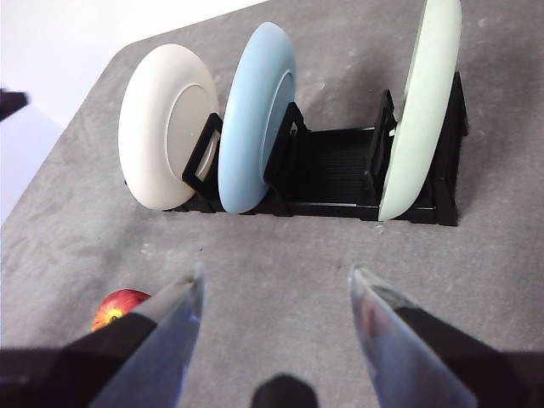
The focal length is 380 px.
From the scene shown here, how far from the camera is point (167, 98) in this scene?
0.42 meters

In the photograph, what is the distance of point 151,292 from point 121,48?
764mm

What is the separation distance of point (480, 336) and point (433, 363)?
0.27 m

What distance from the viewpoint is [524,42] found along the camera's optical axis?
0.42m

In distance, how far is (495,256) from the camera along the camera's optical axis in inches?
12.91

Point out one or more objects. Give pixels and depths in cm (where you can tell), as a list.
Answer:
- apple (120,308)
- rack (340,170): 45.0 cm

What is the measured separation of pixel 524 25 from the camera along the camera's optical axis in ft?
1.43

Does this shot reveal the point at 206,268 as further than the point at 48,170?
No

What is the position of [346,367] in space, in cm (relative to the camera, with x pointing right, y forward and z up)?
(5.9, 33.7, -14.4)

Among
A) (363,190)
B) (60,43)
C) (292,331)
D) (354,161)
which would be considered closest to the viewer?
(292,331)

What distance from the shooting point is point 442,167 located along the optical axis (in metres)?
0.30

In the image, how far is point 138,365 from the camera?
0.264 feet

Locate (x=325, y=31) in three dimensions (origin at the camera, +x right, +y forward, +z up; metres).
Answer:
(0.075, 0.614, 0.275)

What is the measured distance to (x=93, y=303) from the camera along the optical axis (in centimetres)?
53.6

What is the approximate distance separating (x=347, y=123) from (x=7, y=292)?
0.62 metres

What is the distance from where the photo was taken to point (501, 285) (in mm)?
315

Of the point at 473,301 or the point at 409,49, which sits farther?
the point at 409,49

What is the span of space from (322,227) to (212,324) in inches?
6.36
